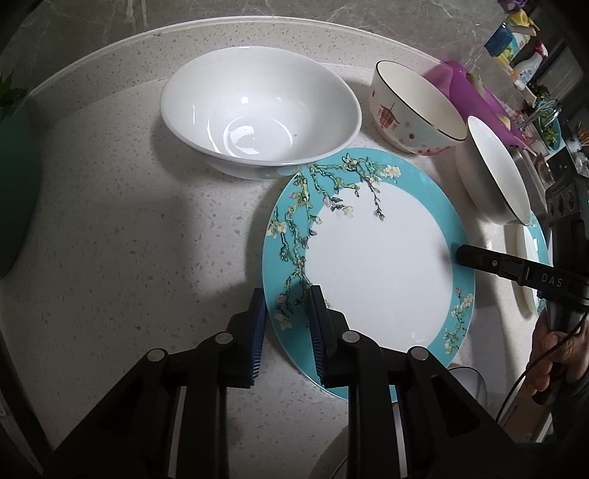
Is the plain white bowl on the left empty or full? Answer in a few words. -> It looks empty
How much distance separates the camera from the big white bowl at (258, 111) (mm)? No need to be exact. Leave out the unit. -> 174
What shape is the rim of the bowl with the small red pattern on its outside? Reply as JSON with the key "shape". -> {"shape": "round"}
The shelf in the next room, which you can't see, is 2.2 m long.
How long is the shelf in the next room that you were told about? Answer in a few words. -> 2.2 m
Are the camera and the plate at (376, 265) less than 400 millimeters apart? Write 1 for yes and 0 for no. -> 1
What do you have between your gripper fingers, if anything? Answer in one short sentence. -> The edge of a white plate with a teal floral rim is between your fingers.
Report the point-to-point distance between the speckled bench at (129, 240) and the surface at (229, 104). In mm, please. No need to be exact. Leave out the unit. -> 133
